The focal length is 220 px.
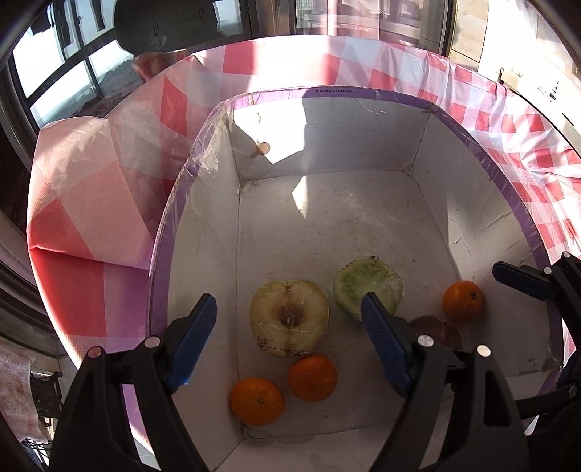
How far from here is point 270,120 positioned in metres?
0.216

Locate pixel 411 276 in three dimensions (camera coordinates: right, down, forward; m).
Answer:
(0.127, 0.038, 0.205)

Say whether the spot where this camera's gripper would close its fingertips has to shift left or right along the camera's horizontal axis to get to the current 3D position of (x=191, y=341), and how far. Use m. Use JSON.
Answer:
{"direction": "left", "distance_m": 0.040}

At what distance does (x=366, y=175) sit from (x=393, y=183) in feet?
0.123

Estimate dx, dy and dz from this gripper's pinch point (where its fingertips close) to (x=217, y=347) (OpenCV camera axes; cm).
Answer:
(-5.3, 4.5, 1.5)

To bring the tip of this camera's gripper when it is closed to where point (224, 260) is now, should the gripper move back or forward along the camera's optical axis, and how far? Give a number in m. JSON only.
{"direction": "forward", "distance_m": 0.062}

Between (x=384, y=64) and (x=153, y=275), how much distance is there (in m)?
0.408

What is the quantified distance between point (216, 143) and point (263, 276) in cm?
13.2

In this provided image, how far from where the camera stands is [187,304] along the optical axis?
4.70 inches

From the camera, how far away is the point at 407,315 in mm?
185

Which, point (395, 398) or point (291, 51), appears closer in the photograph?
point (395, 398)

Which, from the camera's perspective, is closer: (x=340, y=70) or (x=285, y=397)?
(x=285, y=397)

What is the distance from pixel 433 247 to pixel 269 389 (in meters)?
0.222

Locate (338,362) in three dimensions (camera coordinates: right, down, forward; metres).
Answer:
(0.042, 0.106, 0.170)

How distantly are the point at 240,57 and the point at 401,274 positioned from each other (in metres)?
0.338

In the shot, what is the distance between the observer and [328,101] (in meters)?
0.205

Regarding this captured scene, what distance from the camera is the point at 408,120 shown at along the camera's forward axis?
0.212m

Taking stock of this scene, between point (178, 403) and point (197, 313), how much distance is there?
0.051m

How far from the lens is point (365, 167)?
0.278 metres

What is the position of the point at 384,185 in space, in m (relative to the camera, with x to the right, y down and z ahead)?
(0.124, -0.070, 0.269)

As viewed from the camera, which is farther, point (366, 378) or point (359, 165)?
point (359, 165)

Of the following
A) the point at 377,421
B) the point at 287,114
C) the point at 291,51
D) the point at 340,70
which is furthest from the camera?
the point at 340,70

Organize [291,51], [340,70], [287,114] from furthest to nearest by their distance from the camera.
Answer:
[340,70], [291,51], [287,114]

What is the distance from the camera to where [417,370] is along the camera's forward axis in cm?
5.9

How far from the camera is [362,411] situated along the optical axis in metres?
0.143

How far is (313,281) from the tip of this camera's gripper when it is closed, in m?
0.084

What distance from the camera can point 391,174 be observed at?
0.278 m
